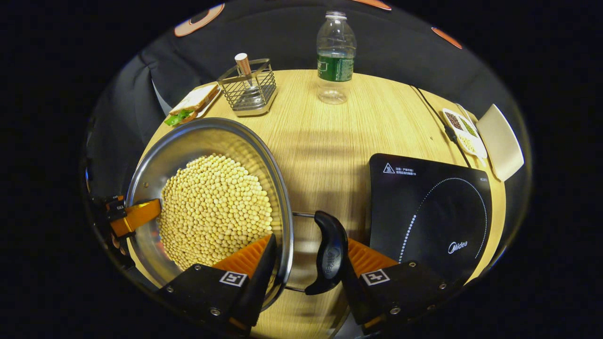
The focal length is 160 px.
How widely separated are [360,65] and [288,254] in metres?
0.51

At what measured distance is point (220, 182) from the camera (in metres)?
0.17

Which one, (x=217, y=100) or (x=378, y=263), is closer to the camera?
(x=378, y=263)

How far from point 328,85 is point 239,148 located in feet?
0.67

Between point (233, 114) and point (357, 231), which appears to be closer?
point (357, 231)

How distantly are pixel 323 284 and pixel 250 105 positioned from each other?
0.32 m

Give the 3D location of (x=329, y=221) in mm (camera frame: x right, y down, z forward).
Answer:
(21, 44, 111)

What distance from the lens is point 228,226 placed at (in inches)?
6.04

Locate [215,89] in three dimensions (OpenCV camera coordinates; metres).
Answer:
(-0.233, -0.253, 0.291)

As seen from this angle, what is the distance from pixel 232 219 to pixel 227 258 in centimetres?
7.9

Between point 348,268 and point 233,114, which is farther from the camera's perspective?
point 233,114

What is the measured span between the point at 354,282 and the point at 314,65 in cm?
51.4

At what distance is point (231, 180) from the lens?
17.6 cm

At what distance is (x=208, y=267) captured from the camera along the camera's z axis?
0.06m

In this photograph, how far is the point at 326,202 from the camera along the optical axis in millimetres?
183

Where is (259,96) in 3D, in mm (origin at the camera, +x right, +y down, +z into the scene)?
(-84, -169, 247)

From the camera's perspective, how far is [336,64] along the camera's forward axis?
0.18m

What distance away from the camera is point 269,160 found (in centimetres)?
11.5

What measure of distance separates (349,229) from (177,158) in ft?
0.86

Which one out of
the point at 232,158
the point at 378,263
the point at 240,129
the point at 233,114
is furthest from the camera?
the point at 233,114

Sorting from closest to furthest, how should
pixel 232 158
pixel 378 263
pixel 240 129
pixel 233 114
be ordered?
pixel 378 263 → pixel 240 129 → pixel 232 158 → pixel 233 114

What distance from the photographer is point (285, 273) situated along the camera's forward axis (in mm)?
83

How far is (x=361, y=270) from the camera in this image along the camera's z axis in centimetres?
7.4
